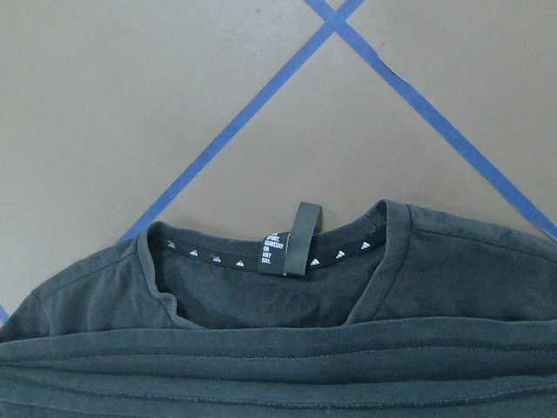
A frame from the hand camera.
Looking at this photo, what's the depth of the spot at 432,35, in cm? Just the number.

27.7

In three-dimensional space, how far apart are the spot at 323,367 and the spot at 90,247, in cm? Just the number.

21.9

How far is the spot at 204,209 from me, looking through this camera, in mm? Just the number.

321

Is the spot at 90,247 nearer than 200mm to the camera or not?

No

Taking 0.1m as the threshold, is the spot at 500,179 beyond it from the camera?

Yes

